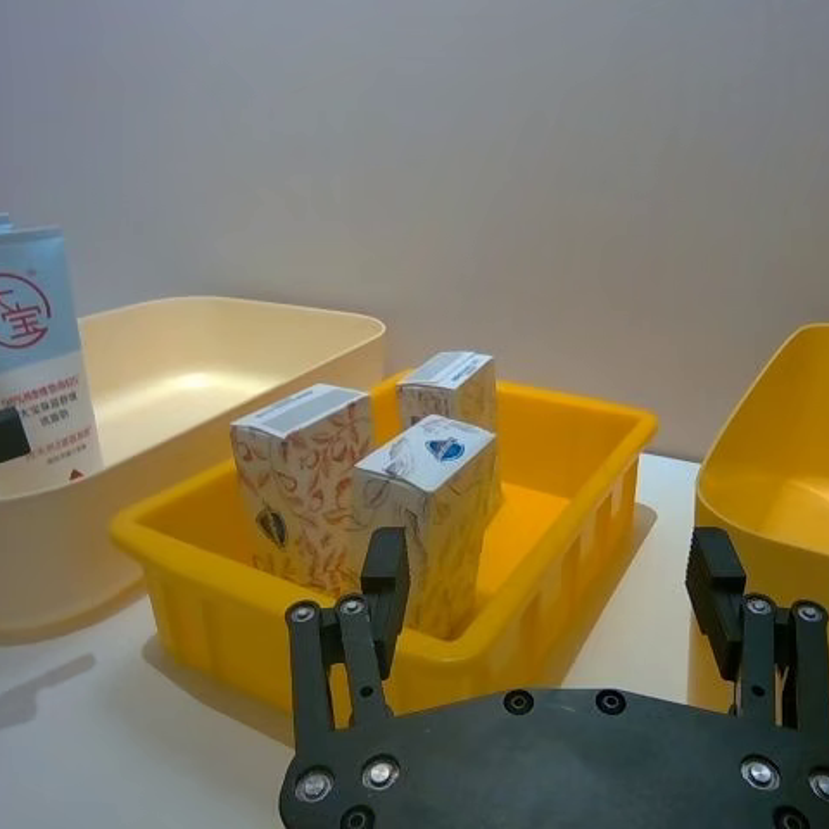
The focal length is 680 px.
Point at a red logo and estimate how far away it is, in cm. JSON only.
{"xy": [12, 311], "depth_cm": 34.0}
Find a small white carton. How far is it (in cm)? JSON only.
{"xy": [427, 482], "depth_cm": 26.0}
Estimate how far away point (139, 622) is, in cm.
33.3
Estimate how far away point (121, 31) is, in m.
0.583
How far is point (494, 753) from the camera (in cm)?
11.0
